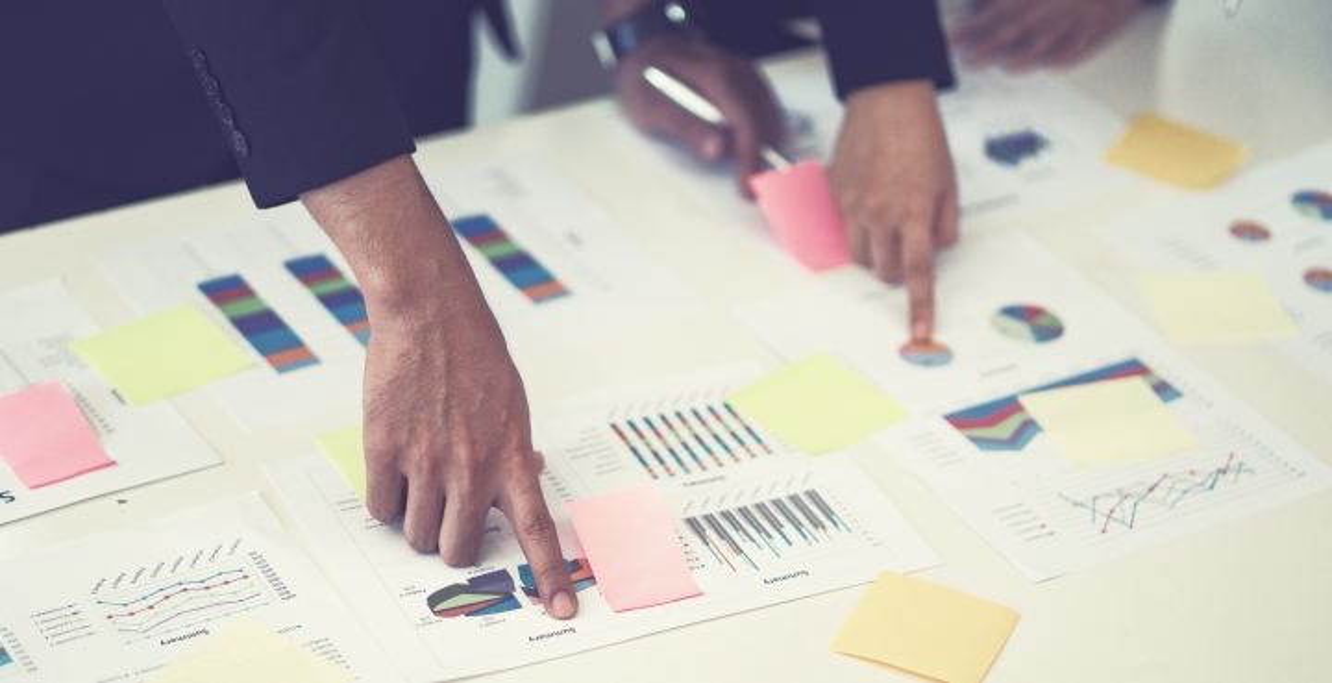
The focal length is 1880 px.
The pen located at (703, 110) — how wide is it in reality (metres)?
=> 0.010 m
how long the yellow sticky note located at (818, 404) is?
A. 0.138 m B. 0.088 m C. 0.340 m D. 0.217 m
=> B.
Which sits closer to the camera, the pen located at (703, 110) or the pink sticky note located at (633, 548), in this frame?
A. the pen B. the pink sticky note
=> B.
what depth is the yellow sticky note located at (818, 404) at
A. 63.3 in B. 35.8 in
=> B.
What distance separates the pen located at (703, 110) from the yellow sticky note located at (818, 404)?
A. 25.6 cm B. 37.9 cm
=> A.
